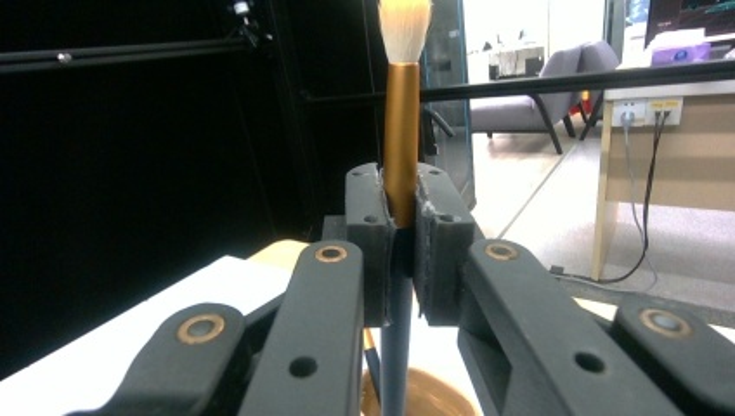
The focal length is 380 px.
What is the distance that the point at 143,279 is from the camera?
44.37 inches

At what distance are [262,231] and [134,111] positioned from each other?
600mm

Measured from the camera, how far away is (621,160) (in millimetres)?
1258

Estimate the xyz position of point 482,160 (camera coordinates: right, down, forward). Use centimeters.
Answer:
(98.1, -40.1, 319.4)

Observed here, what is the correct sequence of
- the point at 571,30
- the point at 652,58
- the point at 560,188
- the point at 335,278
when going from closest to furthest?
the point at 335,278 → the point at 652,58 → the point at 560,188 → the point at 571,30

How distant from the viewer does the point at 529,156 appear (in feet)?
10.110

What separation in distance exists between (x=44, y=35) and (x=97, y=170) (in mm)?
332

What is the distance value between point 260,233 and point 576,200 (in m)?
1.788

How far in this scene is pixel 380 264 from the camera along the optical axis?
0.290 feet

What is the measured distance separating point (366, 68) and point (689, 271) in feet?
4.794

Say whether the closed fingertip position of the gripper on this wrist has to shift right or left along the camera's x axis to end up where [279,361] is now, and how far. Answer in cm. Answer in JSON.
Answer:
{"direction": "left", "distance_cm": 2.1}

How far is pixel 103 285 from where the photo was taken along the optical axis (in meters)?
1.041

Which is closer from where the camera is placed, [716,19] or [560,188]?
[716,19]

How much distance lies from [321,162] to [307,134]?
0.126 meters

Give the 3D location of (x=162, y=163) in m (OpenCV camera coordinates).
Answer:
(-0.619, -0.133, 1.134)

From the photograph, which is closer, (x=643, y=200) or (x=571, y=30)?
(x=643, y=200)

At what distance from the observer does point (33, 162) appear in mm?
899

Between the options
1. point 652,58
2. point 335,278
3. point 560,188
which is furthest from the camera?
point 560,188

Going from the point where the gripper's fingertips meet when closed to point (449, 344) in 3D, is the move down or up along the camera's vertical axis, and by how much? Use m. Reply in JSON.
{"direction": "down", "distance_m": 0.113}

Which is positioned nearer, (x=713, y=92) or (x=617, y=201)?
(x=713, y=92)

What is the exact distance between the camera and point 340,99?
4.281 ft

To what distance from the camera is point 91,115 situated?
976mm

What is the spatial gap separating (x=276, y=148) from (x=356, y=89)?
0.363 metres

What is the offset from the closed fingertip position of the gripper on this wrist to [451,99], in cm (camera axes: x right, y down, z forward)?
(22.9, -31.1, 94.8)

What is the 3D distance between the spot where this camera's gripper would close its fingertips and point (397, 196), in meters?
0.012

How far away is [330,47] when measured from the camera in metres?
1.292

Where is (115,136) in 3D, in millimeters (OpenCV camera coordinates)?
(-690, -196, 1026)
